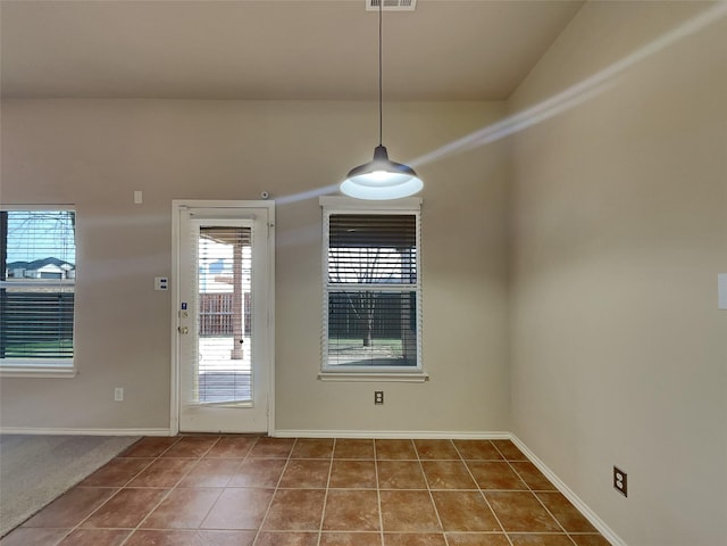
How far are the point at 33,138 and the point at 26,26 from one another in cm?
124

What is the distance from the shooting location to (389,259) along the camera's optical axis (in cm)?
304

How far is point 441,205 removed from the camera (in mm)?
3010

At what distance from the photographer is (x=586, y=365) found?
6.46 feet

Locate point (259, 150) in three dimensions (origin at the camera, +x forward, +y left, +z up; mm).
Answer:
(3033, 951, 1118)

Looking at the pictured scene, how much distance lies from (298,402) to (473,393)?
1574 millimetres

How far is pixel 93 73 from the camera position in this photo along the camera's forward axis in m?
2.66

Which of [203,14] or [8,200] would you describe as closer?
[203,14]

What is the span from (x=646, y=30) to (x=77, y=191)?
4.24 m

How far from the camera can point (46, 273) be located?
121 inches

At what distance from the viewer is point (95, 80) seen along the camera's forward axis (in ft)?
9.01

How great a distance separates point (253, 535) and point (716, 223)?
2573mm

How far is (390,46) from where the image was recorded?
232 cm

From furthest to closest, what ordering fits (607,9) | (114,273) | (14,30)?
(114,273)
(14,30)
(607,9)

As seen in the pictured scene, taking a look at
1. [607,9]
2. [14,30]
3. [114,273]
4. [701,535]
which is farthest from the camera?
[114,273]

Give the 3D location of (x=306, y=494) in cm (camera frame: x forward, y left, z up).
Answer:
(216, 37, -144)

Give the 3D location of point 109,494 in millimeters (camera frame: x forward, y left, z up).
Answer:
(2168, 1661, -1445)

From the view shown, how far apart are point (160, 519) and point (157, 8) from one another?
305 cm

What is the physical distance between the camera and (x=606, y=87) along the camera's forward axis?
1816mm

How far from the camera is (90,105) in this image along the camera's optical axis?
3.04 meters

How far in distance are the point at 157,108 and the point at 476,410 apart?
3991mm

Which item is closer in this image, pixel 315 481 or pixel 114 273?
pixel 315 481
